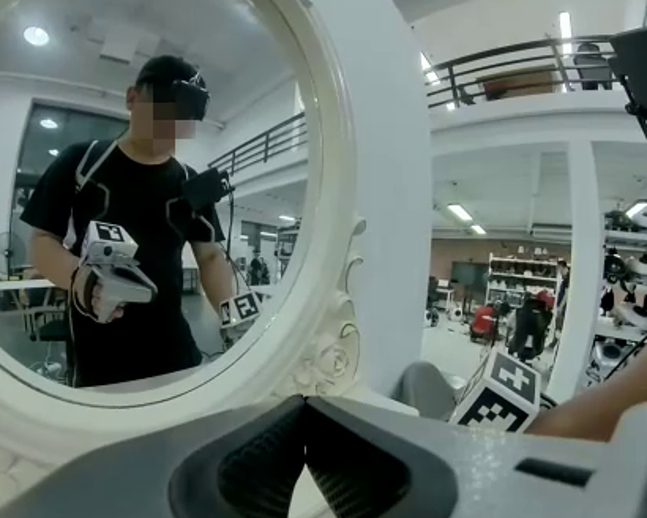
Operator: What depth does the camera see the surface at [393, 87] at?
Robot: 54.6 centimetres.
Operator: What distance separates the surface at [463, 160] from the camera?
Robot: 264.0 centimetres.
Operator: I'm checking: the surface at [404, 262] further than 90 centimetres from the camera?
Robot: No.
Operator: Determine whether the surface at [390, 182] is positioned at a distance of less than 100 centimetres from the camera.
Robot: Yes.
